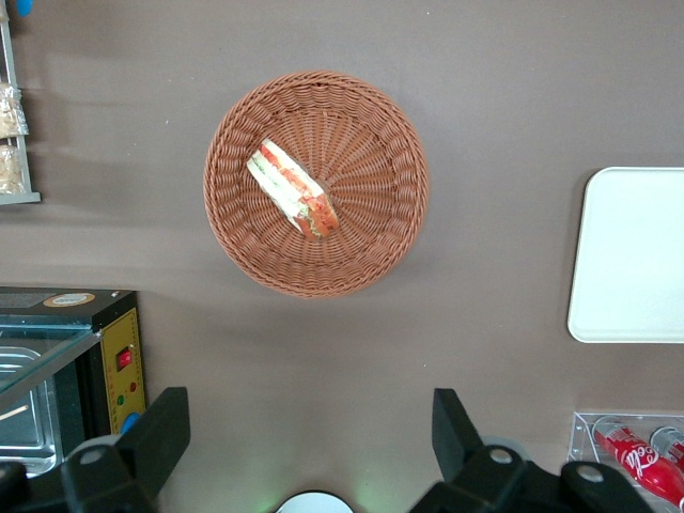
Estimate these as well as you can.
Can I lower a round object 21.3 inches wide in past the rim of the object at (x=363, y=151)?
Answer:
No.
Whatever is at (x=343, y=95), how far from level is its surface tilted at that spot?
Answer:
58 degrees.
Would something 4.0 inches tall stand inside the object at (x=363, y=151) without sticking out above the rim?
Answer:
No.
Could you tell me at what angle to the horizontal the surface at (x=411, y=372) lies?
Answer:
0 degrees.
